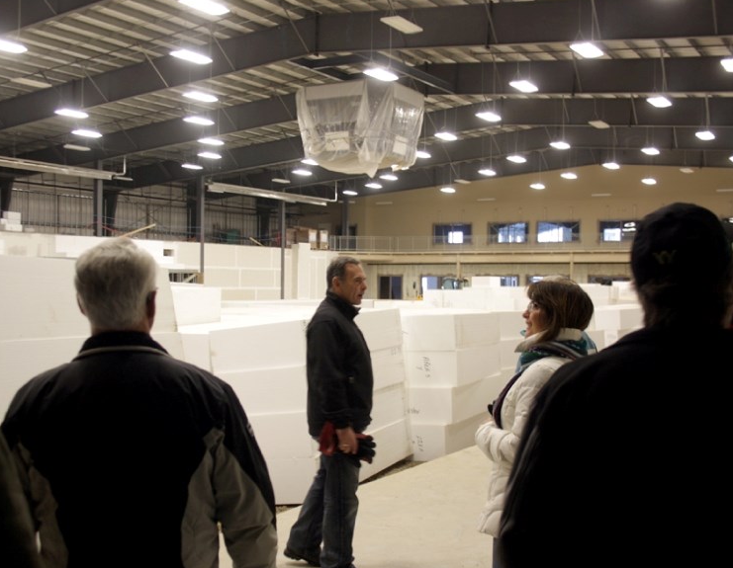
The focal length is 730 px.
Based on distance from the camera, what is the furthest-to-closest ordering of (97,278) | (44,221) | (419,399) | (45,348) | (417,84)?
(44,221) > (417,84) > (419,399) > (45,348) > (97,278)

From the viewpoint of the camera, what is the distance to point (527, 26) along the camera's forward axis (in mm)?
10082

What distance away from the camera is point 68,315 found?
341 cm

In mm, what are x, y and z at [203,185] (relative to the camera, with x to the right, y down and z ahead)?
(-5223, -3166, 23485)

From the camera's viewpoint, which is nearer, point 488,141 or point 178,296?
point 178,296

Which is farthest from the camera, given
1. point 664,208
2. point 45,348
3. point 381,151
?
point 381,151

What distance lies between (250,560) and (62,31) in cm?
1282

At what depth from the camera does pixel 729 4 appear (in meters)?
8.88

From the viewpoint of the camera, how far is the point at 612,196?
1165 inches

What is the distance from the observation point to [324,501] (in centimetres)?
337

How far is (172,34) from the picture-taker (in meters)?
12.6

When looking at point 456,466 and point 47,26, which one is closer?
point 456,466

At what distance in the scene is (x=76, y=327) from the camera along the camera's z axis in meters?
3.46

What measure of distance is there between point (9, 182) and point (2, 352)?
22.5 m

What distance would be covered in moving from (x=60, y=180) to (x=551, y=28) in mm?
21245

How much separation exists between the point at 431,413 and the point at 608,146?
14081mm

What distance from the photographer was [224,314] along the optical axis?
883cm

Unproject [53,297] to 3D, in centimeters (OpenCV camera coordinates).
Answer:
(-143, 6, 335)

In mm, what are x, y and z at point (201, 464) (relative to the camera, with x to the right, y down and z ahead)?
(-362, 396, 1603)

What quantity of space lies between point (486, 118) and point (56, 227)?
668 inches

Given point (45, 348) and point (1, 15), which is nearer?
point (45, 348)

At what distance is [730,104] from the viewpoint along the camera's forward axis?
14.6 meters

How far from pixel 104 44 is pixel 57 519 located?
13238 millimetres
